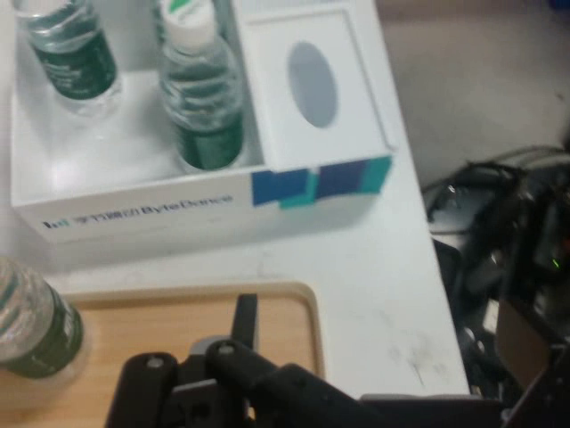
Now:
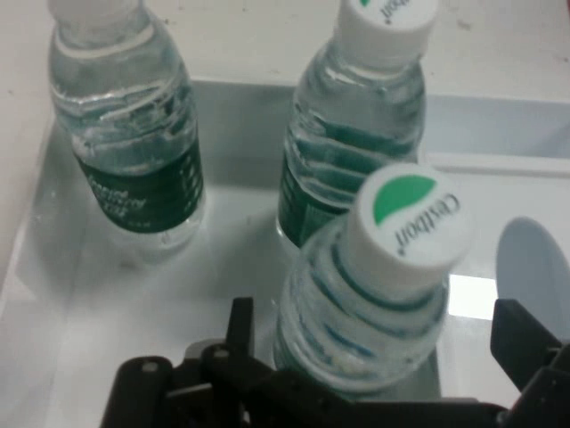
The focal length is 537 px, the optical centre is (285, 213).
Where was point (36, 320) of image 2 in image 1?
[33, 152]
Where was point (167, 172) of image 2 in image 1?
[89, 48]
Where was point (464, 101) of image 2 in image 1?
out of view
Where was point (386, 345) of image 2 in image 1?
[204, 86]
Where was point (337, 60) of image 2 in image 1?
out of view
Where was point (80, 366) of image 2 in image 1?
[65, 186]
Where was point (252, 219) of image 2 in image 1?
[156, 88]
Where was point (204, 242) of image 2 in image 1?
[127, 107]
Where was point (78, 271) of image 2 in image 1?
[51, 136]
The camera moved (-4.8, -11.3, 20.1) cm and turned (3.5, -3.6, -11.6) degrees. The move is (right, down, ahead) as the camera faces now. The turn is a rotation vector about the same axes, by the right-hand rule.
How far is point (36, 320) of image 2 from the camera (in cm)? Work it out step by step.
Match in image 1: (33, 152)
Lens distortion: small
With the camera's turn undone = (33, 152) rotated by (-3.5, 3.6, 11.6) degrees = (88, 142)
Parallax in y = 142 − 320 = -178 px
Pixels from centre = 142 − 213 = -71 px
Depth = (focal length × move down − pixels from centre × move ahead) / parallax = (537 × (-11.3) − (-71) × 20.1) / (-178) = (-6068.1 − (-1427.1)) / (-178) = -4641 / (-178) = 26.1 cm
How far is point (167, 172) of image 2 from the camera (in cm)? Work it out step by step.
Match in image 1: (89, 48)
Lens distortion: small
With the camera's turn undone = (89, 48) rotated by (-3.5, 3.6, 11.6) degrees = (162, 55)
Parallax in y = 55 − 172 = -117 px
Pixels from centre = 55 − 213 = -158 px
Depth = (focal length × move down − pixels from centre × move ahead) / parallax = (537 × (-11.3) − (-158) × 20.1) / (-117) = (-6068.1 − (-3175.8)) / (-117) = -2892.3 / (-117) = 24.7 cm
